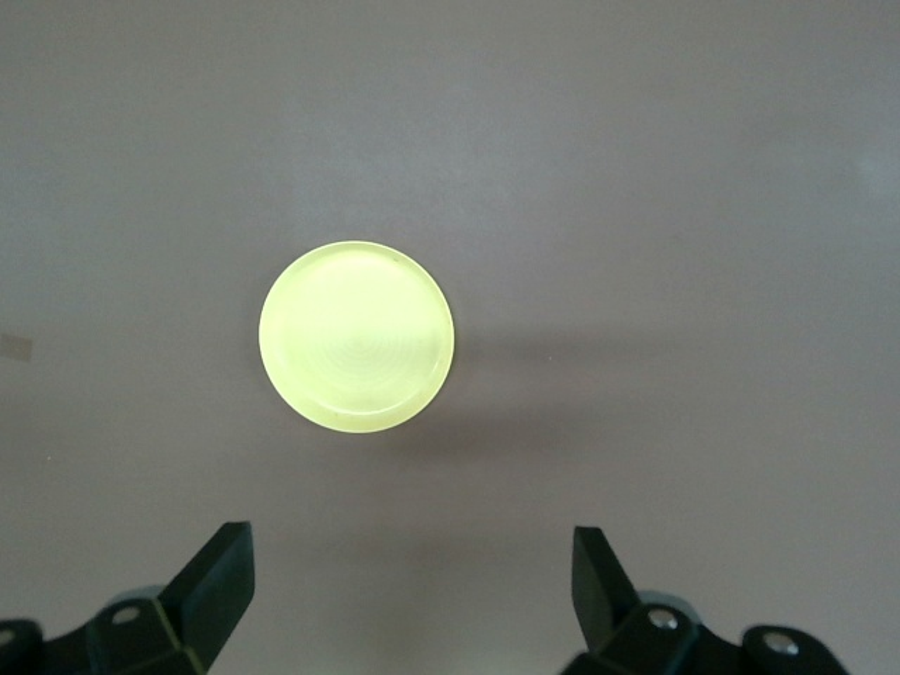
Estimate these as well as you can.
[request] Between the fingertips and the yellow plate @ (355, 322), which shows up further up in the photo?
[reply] the yellow plate @ (355, 322)
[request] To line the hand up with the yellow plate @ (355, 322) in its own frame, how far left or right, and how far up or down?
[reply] 8.2 cm left, 3.3 cm up
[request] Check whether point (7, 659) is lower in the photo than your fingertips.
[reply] yes
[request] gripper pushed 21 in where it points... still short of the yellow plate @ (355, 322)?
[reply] no
